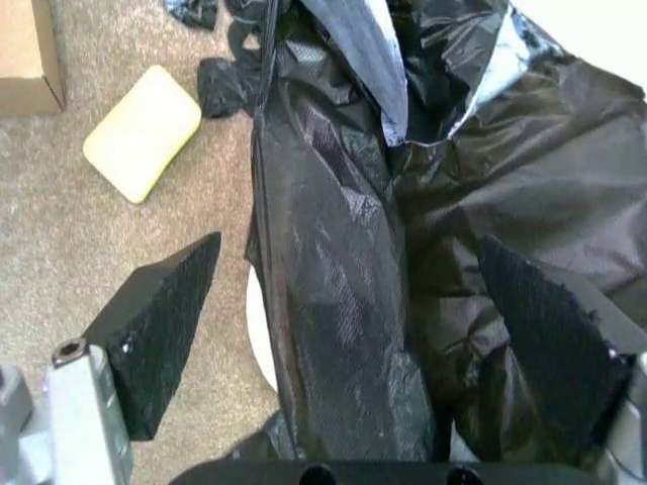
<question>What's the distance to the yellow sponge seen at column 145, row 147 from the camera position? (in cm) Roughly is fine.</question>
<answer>The camera is 36 cm from the yellow sponge seen at column 145, row 147.</answer>
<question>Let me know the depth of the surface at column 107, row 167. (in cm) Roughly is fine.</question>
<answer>Close to 34 cm.</answer>
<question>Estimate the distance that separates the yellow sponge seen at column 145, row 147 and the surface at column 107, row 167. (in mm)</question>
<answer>I get 40 mm.</answer>
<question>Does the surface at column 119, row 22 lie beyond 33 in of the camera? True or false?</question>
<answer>false</answer>
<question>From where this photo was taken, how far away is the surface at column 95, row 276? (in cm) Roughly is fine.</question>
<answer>About 35 cm.</answer>
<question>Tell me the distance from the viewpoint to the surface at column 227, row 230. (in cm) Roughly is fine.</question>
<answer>The camera is 41 cm from the surface at column 227, row 230.</answer>
